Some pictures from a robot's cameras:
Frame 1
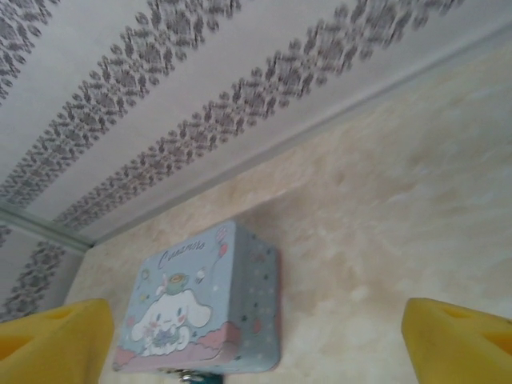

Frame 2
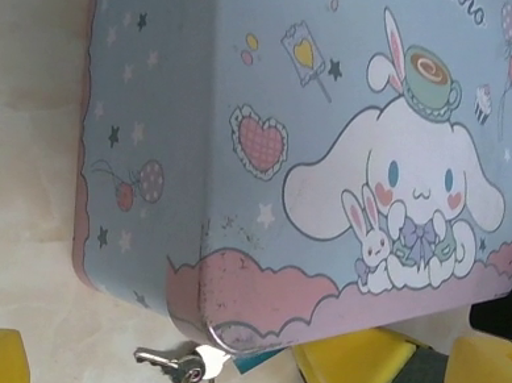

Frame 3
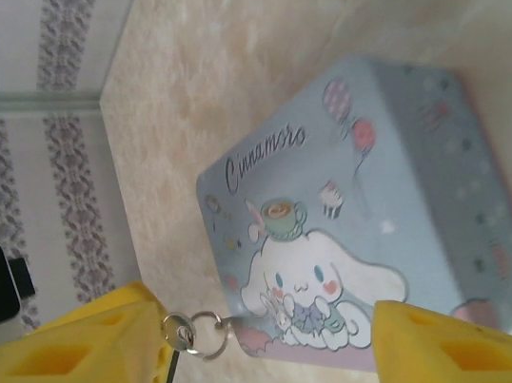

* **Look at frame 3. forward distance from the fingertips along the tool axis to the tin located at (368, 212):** 61mm
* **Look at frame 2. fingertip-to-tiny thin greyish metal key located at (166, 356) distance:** 110mm
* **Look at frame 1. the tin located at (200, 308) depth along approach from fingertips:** 141mm
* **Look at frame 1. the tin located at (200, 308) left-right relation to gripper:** left
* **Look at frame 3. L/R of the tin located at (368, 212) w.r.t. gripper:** right
